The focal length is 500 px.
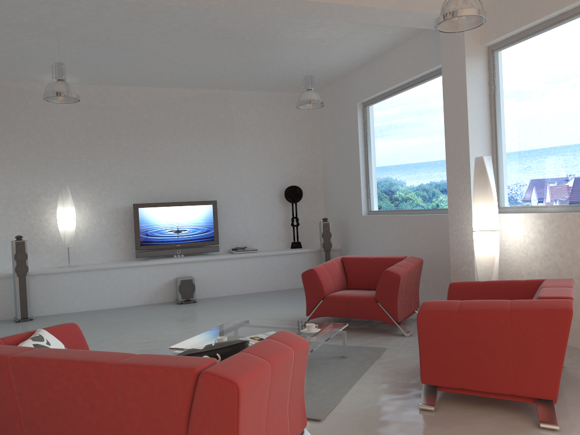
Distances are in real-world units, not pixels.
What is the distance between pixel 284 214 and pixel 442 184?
352 cm

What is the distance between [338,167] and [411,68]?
8.36 ft

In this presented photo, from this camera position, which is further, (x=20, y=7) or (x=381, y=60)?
(x=381, y=60)

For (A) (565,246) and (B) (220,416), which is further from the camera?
(A) (565,246)

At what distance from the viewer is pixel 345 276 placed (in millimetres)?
6105

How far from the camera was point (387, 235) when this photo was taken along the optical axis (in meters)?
7.36

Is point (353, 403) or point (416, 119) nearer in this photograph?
point (353, 403)

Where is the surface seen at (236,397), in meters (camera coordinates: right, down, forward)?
(-0.21, 0.70, 1.96)

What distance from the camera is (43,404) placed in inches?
91.4

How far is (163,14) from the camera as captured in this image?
17.6ft

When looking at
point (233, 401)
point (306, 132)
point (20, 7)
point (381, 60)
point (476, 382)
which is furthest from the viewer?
point (306, 132)

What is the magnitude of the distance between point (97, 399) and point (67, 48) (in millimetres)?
5363

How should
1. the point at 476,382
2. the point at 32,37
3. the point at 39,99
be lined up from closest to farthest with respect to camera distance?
the point at 476,382, the point at 32,37, the point at 39,99

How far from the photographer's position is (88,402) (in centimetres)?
223

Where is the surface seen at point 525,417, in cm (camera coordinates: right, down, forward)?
(146, 123, 310)

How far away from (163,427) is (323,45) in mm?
5594

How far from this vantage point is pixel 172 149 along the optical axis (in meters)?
8.49

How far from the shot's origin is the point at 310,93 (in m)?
6.54

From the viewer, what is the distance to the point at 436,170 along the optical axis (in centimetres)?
642

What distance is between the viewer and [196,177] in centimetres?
863

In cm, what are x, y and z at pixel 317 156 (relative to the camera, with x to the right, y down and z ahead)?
(51, -114, 941)

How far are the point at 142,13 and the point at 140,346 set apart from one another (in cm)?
351

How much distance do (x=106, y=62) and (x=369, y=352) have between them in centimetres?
522
